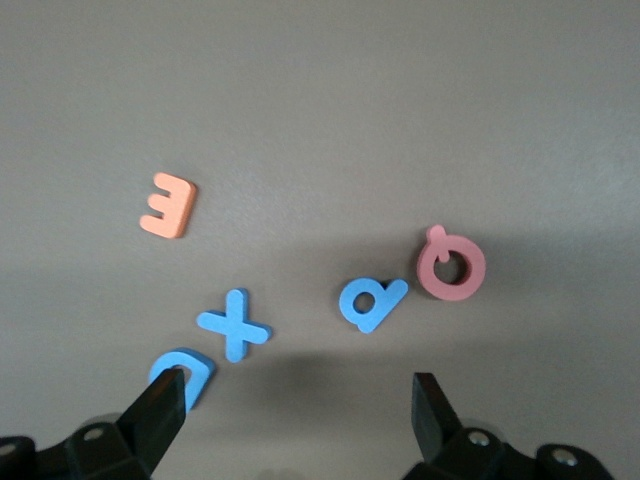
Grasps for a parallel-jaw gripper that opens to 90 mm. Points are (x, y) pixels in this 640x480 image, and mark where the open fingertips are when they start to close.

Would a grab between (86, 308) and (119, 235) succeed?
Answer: No

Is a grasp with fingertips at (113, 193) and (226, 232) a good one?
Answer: Yes

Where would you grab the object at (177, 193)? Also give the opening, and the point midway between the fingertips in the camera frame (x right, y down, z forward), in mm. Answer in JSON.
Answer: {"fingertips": [[134, 193], [208, 219]], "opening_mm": 43, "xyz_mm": [-81, -20, 207]}

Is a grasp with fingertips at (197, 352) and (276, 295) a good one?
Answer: No

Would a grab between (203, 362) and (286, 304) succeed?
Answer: No

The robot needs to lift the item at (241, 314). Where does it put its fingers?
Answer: [[189, 312], [285, 336]]

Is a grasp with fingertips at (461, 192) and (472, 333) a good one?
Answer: Yes

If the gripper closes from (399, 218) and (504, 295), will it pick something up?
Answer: Yes

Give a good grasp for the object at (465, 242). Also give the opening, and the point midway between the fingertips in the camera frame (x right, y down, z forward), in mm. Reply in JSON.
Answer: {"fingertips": [[433, 317], [465, 211]], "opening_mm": 56, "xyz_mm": [64, 11, 198]}

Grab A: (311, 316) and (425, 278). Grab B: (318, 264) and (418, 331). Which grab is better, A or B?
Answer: B

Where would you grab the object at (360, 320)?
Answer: [[336, 263], [403, 324]]

